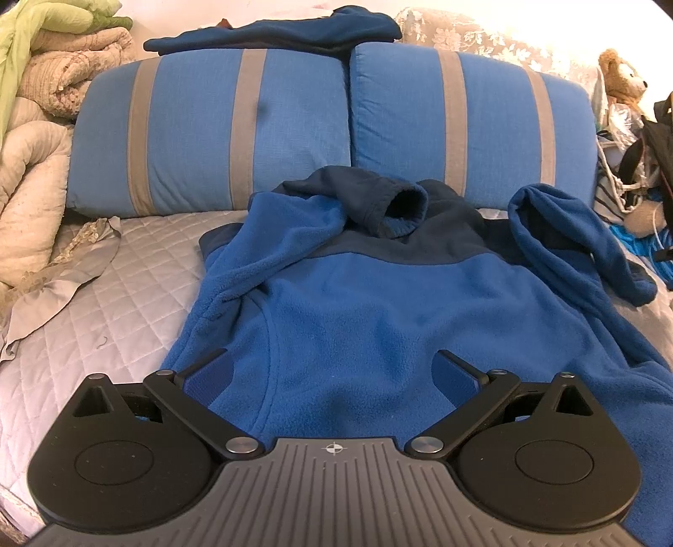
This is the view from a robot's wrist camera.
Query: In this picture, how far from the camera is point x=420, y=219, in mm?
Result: I'd say 392 mm.
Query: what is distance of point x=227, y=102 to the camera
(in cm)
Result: Roughly 43.9 cm from the viewpoint.
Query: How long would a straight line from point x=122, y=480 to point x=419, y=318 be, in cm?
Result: 25.5 cm or so.
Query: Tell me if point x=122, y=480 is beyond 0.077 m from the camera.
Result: No
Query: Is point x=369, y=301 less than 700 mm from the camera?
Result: Yes
